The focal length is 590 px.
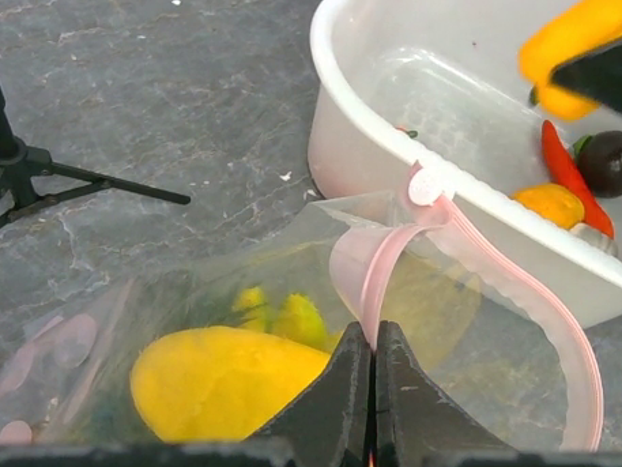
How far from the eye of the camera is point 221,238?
1.515 feet

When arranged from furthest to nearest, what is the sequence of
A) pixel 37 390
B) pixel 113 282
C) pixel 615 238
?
pixel 615 238
pixel 113 282
pixel 37 390

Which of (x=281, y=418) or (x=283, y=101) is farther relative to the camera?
(x=283, y=101)

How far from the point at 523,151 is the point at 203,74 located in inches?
12.15

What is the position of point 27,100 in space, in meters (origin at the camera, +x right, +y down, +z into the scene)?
(-0.215, -0.102, 0.485)

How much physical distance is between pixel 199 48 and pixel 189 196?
15.3 cm

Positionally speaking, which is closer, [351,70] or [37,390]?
[37,390]

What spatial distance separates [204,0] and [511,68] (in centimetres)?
29.8

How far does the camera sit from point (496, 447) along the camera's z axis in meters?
0.071

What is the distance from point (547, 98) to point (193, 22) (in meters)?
0.331

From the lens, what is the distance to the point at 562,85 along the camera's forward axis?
37.1 cm

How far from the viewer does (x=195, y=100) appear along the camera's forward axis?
517mm

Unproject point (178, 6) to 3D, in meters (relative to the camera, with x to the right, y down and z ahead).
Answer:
(-0.118, -0.206, 0.562)

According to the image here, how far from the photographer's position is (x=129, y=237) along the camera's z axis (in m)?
0.448

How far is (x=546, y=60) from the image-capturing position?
0.375m

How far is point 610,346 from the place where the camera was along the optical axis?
48.9 cm

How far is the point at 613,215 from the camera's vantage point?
54.4cm

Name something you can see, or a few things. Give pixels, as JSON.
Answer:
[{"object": "zipper", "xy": [550, 300]}]
